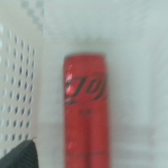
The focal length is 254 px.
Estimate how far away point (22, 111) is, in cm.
27.8
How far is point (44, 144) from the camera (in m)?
0.32
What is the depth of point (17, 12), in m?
0.25
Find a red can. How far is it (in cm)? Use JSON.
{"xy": [86, 116], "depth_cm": 26.5}
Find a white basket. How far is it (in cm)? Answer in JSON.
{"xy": [0, 102], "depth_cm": 23.5}
